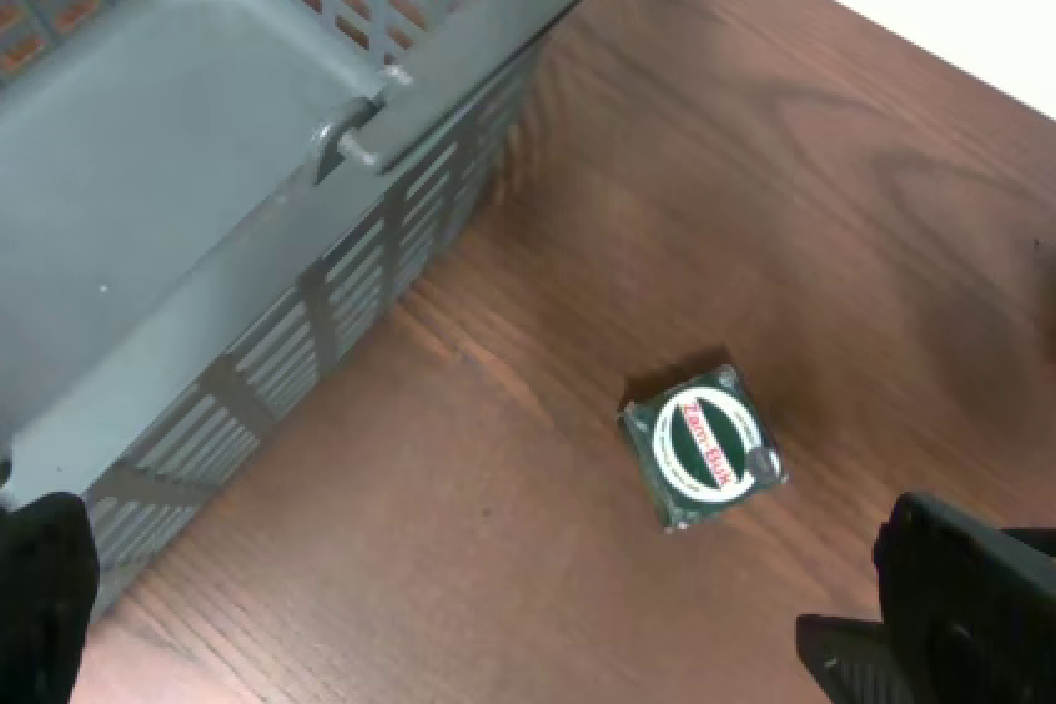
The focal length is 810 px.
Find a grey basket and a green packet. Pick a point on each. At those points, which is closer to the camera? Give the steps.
Grey basket: pixel (106, 43), depth ≈ 47.1 cm
Green packet: pixel (700, 438), depth ≈ 40.2 cm
Compare the depths: 40.2 < 47.1
Closer to the camera: green packet
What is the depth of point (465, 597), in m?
0.39
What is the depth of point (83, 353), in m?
0.41
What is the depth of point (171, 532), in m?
0.34
